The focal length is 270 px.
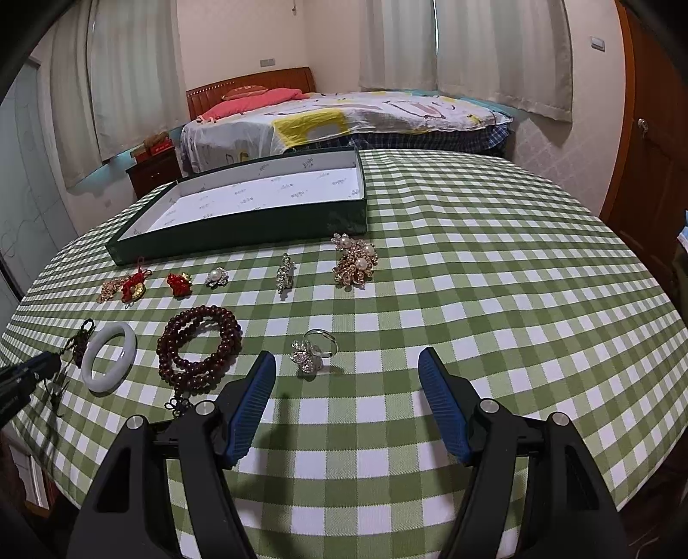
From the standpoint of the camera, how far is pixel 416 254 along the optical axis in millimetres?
210

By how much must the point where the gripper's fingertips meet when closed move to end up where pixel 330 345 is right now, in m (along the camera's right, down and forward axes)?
(-0.011, -0.004, 0.022)

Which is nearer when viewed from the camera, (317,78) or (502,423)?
(502,423)

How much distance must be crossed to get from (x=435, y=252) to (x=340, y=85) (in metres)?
2.687

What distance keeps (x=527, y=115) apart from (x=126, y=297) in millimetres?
1830

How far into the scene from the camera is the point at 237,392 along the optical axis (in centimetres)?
8.0

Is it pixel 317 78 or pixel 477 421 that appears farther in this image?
pixel 317 78

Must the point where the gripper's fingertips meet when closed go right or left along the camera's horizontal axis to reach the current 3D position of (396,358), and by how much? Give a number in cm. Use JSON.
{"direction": "right", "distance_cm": 2.7}

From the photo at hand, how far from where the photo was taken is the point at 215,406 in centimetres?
7.0

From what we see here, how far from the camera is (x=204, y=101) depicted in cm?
170.7

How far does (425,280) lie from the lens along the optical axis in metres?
0.186

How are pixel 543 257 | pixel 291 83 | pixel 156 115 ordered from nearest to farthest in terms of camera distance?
pixel 543 257, pixel 156 115, pixel 291 83

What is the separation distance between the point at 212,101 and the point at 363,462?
2.764 metres

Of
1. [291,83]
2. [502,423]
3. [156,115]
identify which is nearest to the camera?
[502,423]

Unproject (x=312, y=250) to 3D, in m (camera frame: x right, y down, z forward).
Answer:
(-0.030, -0.033, 0.224)

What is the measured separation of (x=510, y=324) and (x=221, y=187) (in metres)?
0.441

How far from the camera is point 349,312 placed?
170 mm

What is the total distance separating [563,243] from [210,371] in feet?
1.114

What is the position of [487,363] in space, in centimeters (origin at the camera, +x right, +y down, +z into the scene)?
(8.0, 4.3, 13.0)

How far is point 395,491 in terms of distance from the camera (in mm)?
89

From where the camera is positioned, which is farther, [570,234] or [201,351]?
[570,234]

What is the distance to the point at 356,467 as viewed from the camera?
10.0 cm

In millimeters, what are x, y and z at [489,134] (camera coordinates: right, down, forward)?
(754, -814, 1069)

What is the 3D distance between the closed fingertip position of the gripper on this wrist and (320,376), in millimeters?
21

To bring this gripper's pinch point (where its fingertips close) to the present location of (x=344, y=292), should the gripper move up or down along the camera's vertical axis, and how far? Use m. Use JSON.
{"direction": "up", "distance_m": 0.034}

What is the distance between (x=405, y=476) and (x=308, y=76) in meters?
3.216

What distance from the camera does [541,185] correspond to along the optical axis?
33.7 cm
